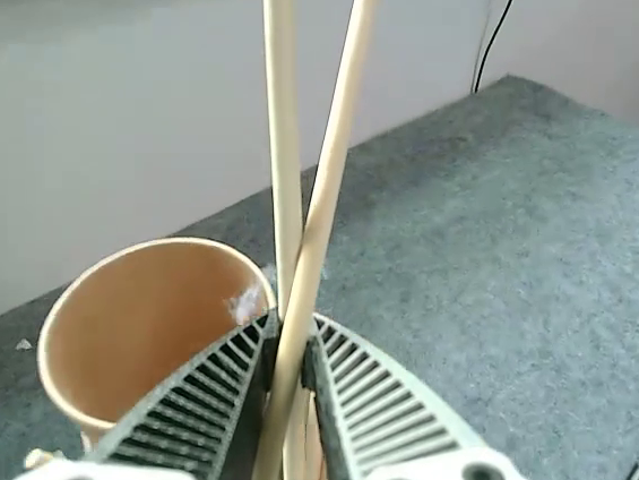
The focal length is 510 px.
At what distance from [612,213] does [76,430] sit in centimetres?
46.9

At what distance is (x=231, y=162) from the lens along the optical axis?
0.486m

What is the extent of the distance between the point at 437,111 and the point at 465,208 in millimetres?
196

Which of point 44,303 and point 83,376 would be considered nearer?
point 83,376

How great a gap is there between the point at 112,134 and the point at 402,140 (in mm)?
319

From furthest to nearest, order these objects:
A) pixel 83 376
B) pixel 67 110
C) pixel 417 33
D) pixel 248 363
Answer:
pixel 417 33 > pixel 67 110 > pixel 83 376 > pixel 248 363

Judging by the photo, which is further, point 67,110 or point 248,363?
point 67,110

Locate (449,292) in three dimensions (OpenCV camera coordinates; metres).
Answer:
(0.103, 0.042, 0.407)

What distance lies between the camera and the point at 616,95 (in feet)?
3.134

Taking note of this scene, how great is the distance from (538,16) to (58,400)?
729mm

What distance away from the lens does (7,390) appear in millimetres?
360

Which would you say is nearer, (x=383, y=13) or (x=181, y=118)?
(x=181, y=118)

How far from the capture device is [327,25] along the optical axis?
0.479 metres

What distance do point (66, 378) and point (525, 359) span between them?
296 mm

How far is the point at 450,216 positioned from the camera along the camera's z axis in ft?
1.573

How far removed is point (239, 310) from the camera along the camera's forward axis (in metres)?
0.201

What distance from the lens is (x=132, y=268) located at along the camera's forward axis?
19.1 cm

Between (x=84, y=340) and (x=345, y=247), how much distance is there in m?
0.294

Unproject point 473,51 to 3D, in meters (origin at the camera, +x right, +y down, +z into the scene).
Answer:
(0.188, -0.230, 0.631)

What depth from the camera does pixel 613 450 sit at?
0.997 feet

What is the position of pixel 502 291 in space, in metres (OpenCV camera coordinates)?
(0.144, 0.041, 0.405)

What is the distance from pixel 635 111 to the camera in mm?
1047

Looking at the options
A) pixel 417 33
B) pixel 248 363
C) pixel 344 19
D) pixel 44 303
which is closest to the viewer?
pixel 248 363
